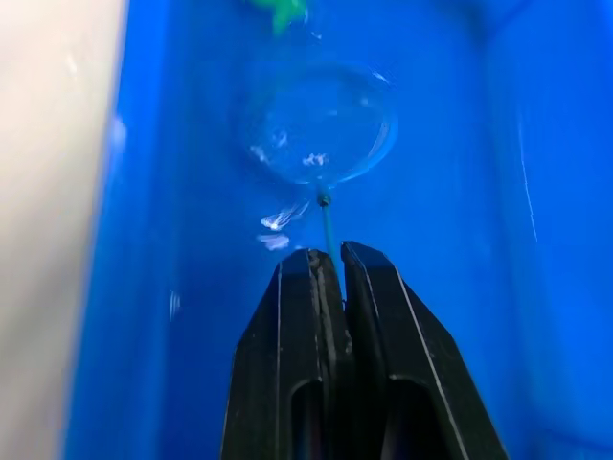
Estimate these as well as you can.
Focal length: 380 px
depth from camera for the spot at (x=500, y=18)
Answer in centimetres. Leave out the unit.
Answer: 17.3
Any idea how far the spot at (x=293, y=325) is from the spot at (x=347, y=120), in centimetres? Leave out the unit.
Answer: 11.3
Tell me the distance from the camera to the spot at (x=322, y=257). Answer in centimetres. Leave out the unit.
Answer: 8.1
Does the gap between the lens and the spot at (x=368, y=127) exceed 20 cm?
Answer: No
Estimate the extra distance from the camera to the spot at (x=347, y=120) compared with the spot at (x=280, y=361). Answer in centimetres. Leave out the unit.
Answer: 9.8
Say how far the spot at (x=322, y=257) is from the spot at (x=387, y=333). Answer in centimetres. Leave out the unit.
Answer: 2.6
